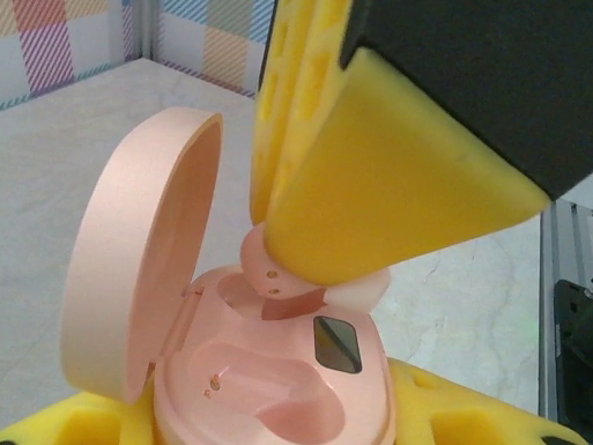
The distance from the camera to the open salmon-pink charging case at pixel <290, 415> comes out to 0.07 m.
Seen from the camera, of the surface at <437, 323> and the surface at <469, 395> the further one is the surface at <437, 323>.
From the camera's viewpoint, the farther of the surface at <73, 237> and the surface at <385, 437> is the surface at <73, 237>.
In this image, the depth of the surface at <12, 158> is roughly 0.51 m.
